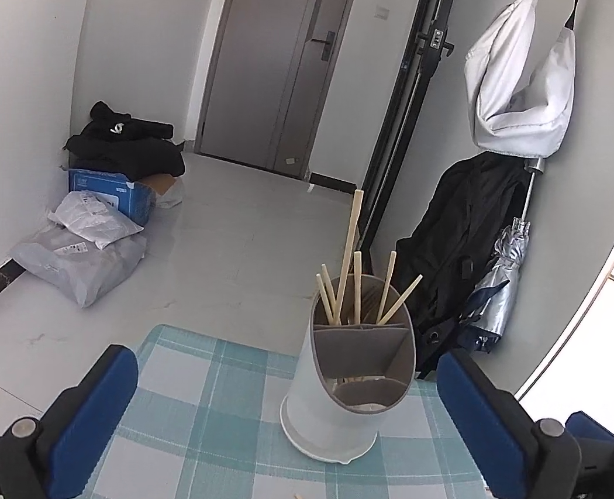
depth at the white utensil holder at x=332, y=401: 28.9 cm
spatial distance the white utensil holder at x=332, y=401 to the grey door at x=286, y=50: 238.9 cm
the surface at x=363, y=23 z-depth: 203.7 cm
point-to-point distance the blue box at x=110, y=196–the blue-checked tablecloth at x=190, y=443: 112.6 cm
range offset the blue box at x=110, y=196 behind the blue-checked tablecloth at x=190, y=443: 86.5 cm
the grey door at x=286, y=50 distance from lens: 216.8 cm
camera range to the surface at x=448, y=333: 58.0 cm
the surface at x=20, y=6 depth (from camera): 56.0 cm
